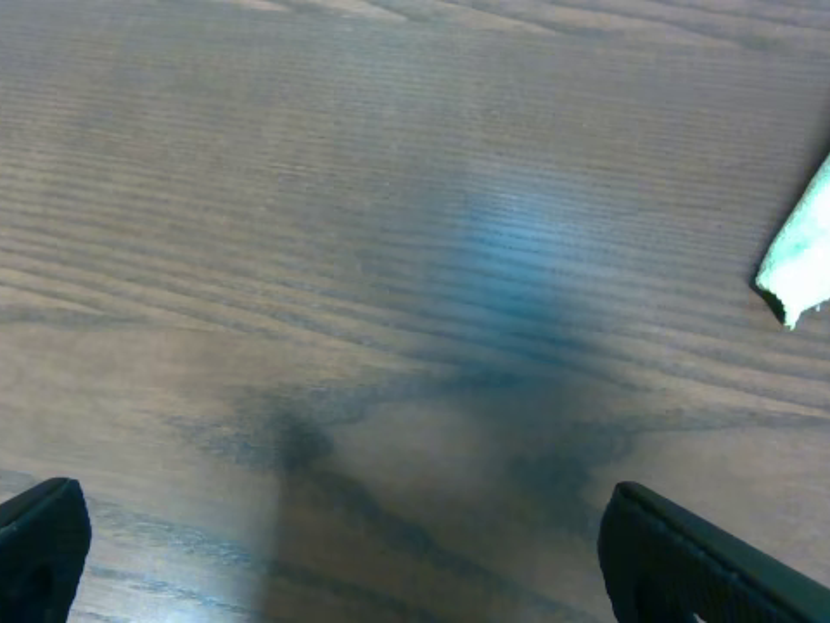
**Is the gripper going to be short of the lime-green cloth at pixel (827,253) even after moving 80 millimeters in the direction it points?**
Yes.

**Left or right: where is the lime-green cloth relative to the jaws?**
Right.

